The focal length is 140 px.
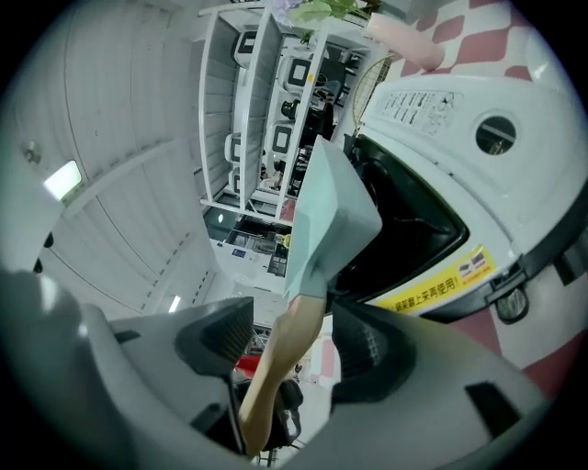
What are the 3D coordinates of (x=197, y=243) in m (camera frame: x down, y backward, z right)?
(0.263, -3.194, -2.435)

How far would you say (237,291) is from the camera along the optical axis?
3.98m

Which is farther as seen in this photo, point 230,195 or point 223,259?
point 230,195

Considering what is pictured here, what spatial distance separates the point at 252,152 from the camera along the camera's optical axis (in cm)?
131.9

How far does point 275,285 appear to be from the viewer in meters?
4.27

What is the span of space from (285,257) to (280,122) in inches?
177.00

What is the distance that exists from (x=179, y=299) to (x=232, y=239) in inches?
134.08

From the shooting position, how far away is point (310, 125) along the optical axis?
62.46 inches

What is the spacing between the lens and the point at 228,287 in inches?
158.75

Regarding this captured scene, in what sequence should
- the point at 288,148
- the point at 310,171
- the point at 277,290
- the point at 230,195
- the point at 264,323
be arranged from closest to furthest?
the point at 310,171 → the point at 288,148 → the point at 264,323 → the point at 277,290 → the point at 230,195

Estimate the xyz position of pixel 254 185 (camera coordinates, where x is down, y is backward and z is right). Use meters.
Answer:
(-0.631, -1.754, -0.508)

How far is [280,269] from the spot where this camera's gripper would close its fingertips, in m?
4.82

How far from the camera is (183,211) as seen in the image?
2380mm

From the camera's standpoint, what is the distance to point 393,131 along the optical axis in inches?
4.04

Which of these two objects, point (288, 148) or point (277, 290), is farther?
point (277, 290)

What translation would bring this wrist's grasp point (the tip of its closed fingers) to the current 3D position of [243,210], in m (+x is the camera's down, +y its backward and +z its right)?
(-0.327, -1.494, -0.572)

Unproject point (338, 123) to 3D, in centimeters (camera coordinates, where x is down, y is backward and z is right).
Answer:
(-116.4, -120.7, 48.6)

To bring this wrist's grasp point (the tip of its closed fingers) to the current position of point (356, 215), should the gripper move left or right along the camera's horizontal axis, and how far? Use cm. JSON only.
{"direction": "right", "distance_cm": 4.1}

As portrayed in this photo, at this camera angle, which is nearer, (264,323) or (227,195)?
(264,323)

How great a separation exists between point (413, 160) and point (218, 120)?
5.749 feet

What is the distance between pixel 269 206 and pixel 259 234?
2374 mm

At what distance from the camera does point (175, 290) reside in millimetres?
2546

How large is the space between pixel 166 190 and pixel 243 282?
11.055 feet

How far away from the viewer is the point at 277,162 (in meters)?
2.79

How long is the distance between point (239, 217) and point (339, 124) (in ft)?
18.91

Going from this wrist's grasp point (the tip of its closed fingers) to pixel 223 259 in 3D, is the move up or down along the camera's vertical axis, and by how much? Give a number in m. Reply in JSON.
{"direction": "down", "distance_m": 0.869}

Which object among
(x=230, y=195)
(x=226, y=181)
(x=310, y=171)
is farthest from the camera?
(x=230, y=195)
